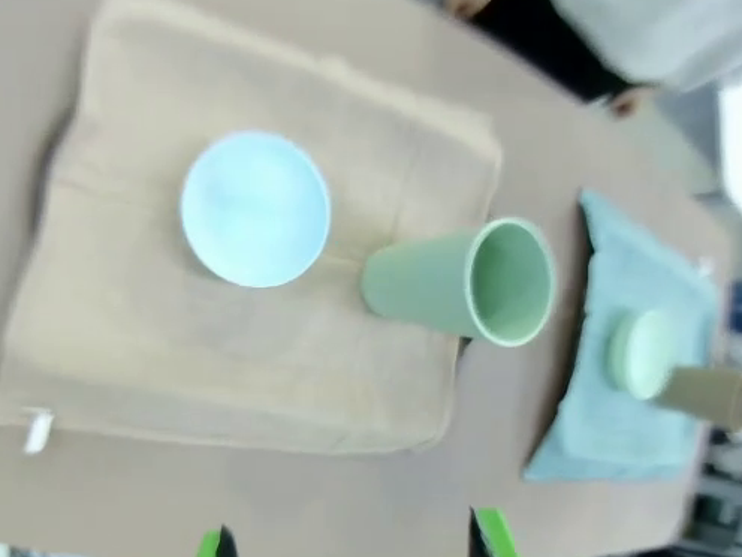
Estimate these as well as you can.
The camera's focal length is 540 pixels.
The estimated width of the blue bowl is 0.116 metres.
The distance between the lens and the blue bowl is 0.412 metres.
